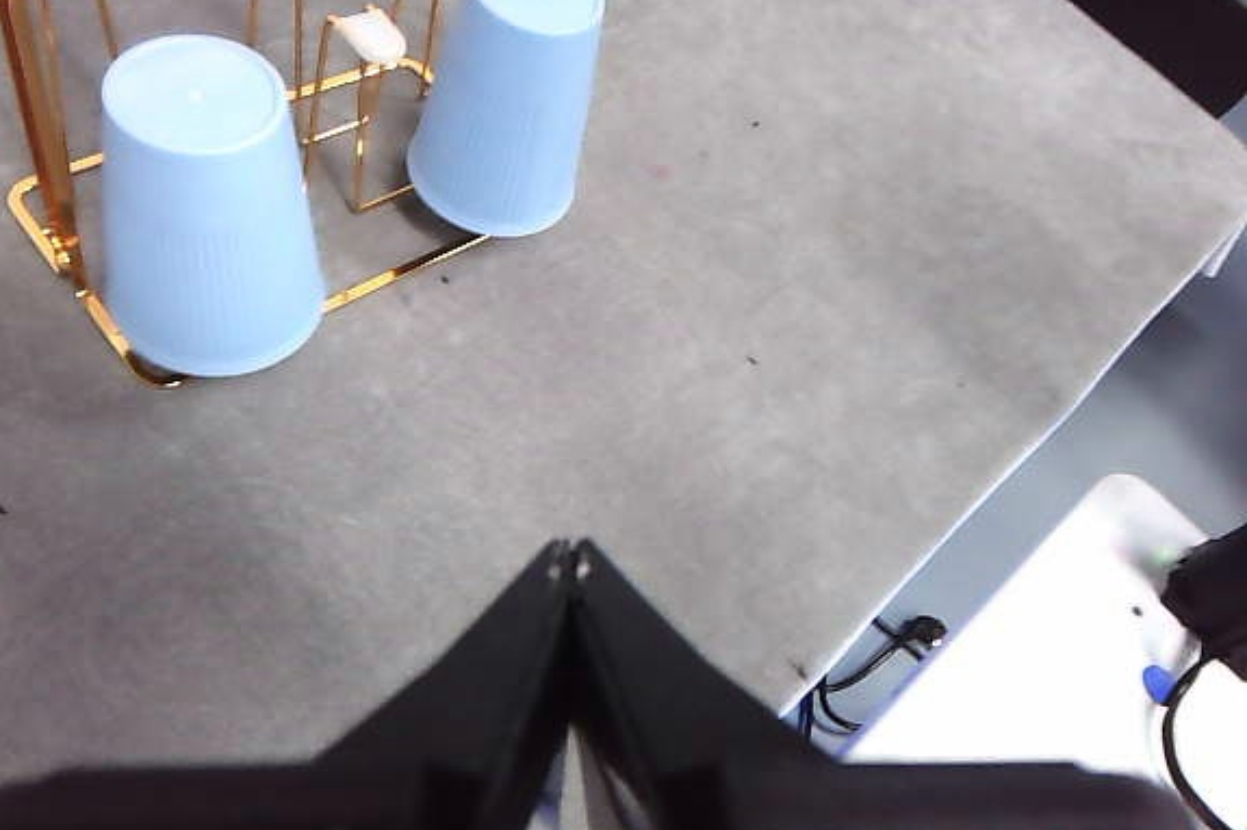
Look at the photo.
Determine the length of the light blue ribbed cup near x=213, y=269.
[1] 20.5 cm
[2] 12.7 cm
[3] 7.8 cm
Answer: [2]
